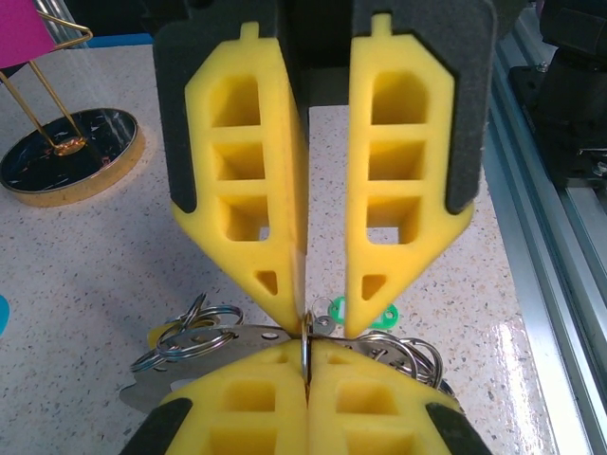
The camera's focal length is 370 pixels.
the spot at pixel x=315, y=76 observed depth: 113 millimetres
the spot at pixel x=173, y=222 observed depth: 347 millimetres
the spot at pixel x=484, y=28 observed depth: 66 millimetres
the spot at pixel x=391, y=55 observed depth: 69 millimetres
